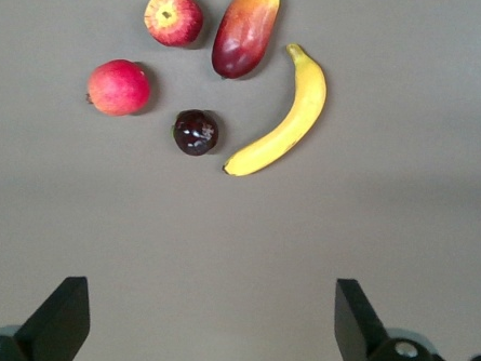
With respect to the fingers, the banana @ <292, 116> is located on the right.
Judging by eye, the banana @ <292, 116> is 53cm from the camera.
In the tool frame, the up-or-down offset from the tool line to the banana @ <292, 116> is 6cm up.
